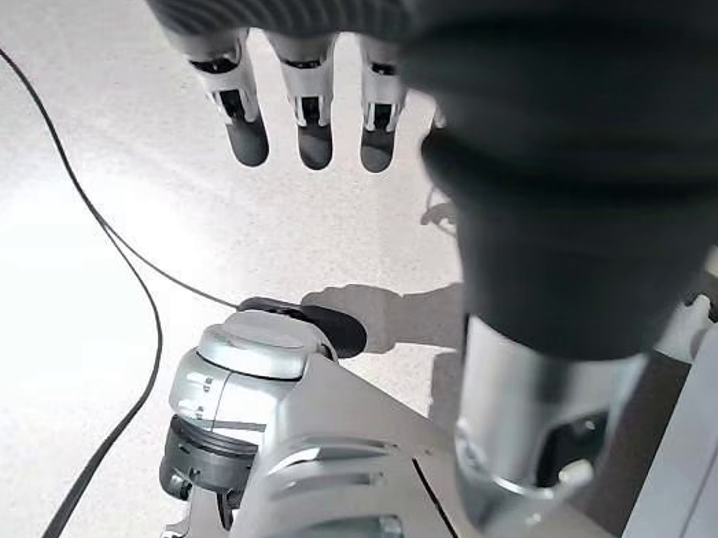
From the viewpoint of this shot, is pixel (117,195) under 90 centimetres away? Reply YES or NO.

YES

